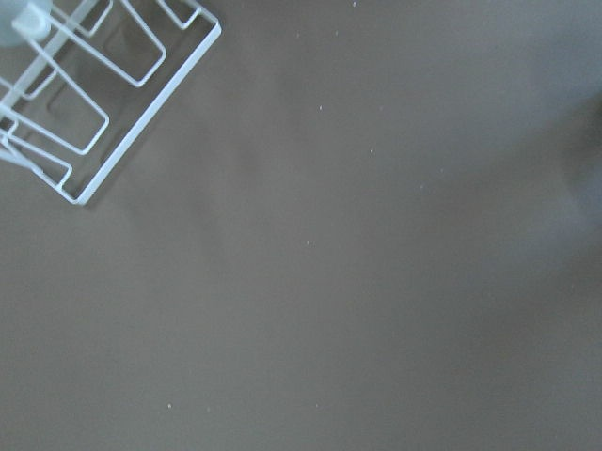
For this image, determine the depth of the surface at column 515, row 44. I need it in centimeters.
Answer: The surface at column 515, row 44 sits about 43.2cm away.
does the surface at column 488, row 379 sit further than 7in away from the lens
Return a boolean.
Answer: True
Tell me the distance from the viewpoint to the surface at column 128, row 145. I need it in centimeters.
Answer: Close to 44.5cm.
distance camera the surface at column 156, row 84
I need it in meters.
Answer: Approximately 0.449m.
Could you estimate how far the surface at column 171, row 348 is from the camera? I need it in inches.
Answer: Approximately 16.7in.
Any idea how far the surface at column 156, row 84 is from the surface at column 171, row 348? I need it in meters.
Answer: Just about 0.267m.
